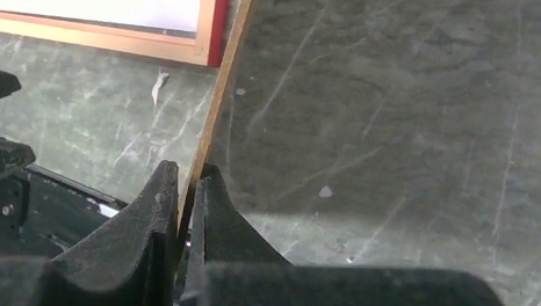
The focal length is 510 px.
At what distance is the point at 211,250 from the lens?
84 millimetres

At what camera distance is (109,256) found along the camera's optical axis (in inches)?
3.06

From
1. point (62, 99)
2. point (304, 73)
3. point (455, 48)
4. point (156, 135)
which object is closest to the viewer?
point (455, 48)

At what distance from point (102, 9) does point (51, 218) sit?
23.4 cm

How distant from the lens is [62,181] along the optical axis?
52.3 centimetres

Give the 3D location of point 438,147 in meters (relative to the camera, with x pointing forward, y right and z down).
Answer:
(0.367, 0.115, -0.005)

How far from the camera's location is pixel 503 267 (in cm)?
36.5

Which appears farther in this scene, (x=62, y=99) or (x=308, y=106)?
(x=62, y=99)

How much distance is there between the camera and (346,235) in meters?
0.404

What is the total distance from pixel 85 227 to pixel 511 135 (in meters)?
0.397

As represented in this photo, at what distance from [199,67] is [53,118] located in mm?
190

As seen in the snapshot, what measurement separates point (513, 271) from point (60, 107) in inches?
16.72

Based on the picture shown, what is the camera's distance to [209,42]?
1.328 feet

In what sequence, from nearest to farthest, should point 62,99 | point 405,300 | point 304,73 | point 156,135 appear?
point 405,300
point 304,73
point 156,135
point 62,99

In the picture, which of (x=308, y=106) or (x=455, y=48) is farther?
(x=308, y=106)

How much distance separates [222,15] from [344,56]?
0.352ft

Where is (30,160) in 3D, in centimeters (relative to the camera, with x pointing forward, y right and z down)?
(29.3, -14.6, 0.5)

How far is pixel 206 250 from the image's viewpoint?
8.4cm

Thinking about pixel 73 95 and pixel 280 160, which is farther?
pixel 73 95

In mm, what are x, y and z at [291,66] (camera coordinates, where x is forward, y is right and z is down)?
(398, 16, -69)

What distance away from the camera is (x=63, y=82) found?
499 millimetres

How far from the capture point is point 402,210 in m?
0.384

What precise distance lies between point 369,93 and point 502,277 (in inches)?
5.97
